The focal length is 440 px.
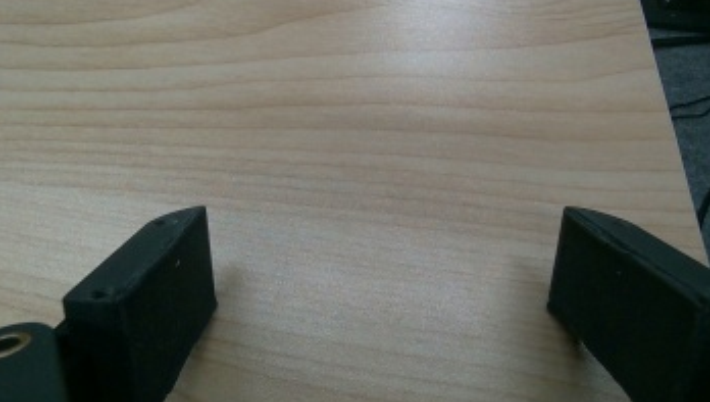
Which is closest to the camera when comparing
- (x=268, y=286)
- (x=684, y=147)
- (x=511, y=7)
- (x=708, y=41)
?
(x=268, y=286)

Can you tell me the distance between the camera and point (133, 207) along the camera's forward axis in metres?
0.12

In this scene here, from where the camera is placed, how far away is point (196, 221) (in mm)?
84

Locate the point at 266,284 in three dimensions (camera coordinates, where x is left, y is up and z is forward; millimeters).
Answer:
(21, -20, 106)

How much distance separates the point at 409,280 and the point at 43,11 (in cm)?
15.3

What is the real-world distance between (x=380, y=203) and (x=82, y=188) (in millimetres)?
80

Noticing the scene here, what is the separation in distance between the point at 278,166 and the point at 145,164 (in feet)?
0.12

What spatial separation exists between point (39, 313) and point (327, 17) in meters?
0.12

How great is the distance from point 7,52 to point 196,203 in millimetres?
89

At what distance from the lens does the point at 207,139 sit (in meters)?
0.12

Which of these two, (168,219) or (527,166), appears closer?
(168,219)

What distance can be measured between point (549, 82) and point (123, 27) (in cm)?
14.0

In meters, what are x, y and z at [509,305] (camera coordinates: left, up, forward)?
(-0.036, -0.025, 0.105)

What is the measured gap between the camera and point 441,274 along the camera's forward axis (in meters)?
0.11

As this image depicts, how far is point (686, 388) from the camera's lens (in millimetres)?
62

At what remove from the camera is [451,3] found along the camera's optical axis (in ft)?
0.51

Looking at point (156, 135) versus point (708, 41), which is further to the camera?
point (708, 41)

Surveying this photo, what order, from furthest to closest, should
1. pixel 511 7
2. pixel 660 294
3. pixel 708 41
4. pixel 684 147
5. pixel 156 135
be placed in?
pixel 708 41, pixel 684 147, pixel 511 7, pixel 156 135, pixel 660 294

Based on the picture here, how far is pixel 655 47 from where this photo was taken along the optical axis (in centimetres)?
108.3

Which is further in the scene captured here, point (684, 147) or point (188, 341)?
point (684, 147)

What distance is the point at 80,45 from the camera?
0.14 metres

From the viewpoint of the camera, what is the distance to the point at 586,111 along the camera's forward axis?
0.438ft

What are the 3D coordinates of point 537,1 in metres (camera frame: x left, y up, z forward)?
(-0.064, 0.070, 0.157)
